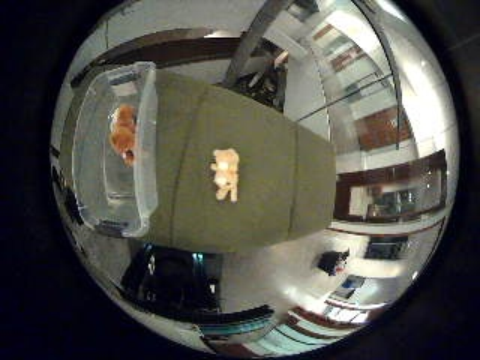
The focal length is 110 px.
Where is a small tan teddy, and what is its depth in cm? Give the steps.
Position in the image: (227, 159)
Edges: (214, 174), (237, 175)
Apparent span = √((237 − 214)² + (175 − 174)²) = 23 px
Actual span ≈ 7.7 cm
Depth = focal length × actual span ÷ apparent span = 110 × 7.7 ÷ 23 = 36.8 cm
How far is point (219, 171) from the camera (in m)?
0.363
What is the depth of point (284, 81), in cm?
445.9
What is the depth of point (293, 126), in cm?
68.3
